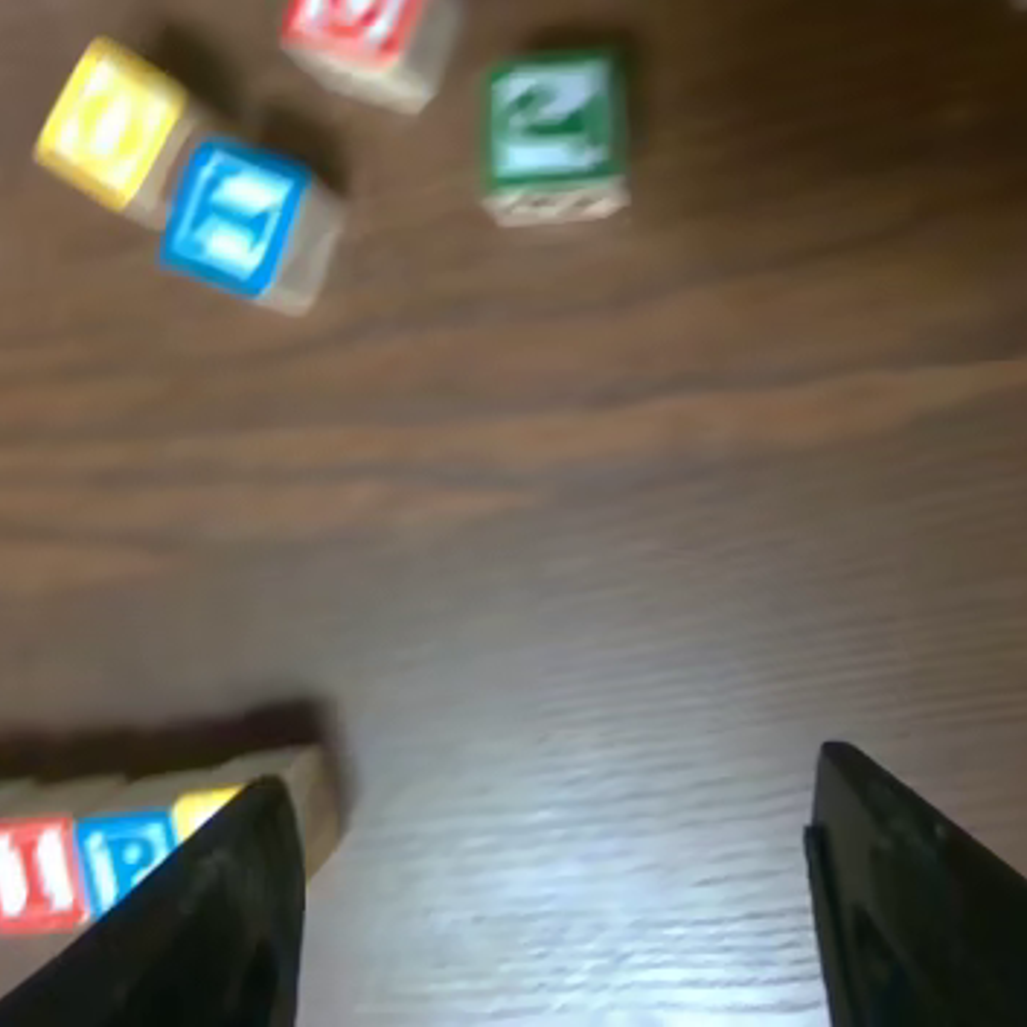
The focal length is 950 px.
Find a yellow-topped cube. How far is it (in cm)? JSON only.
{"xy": [114, 120], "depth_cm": 23.2}
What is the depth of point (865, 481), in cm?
23.8
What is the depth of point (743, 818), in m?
0.249
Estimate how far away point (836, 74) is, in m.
0.233
